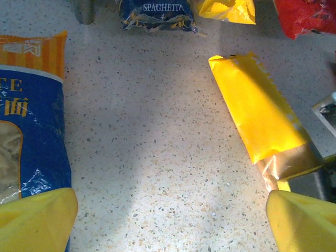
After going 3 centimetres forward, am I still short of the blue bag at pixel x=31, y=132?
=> yes
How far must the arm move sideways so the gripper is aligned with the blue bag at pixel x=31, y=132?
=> That's 11.6 centimetres left.
